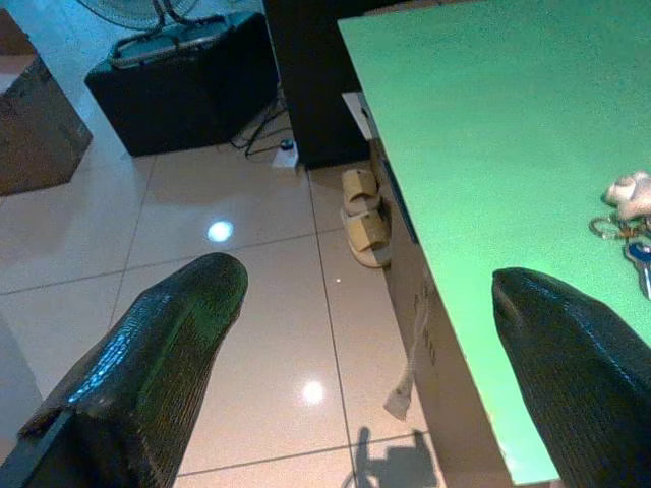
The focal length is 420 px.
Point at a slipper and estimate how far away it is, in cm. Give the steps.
Location: (367, 231)
Opposite edges: (362, 213), (376, 268)
Apparent size = sqrt((376 - 362)^2 + (268 - 213)^2) = 57 px
True size: about 14.0 cm
Distance = focal length * true size / apparent size = 420 * 14.0 / 57 = 103.2 cm
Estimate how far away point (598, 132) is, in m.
0.383
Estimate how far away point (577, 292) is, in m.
0.081
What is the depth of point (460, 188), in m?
0.355
